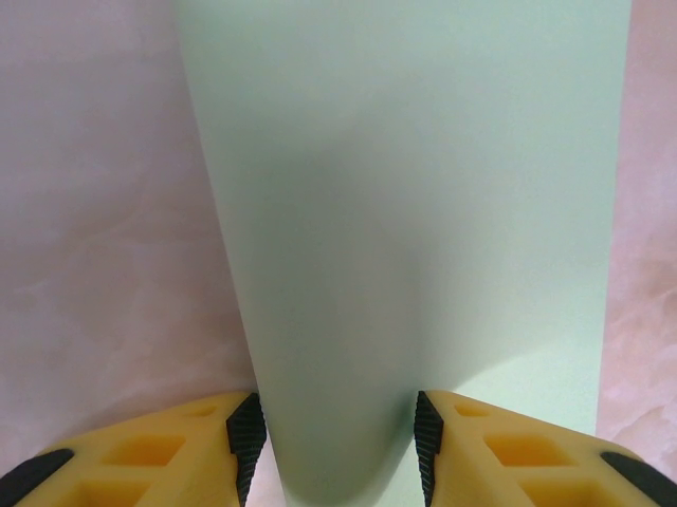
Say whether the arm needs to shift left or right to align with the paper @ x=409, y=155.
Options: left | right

right

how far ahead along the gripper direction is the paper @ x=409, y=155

1.4 cm

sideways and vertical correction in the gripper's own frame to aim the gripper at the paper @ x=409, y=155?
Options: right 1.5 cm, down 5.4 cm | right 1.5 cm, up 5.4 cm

right 1.5 cm, up 5.4 cm

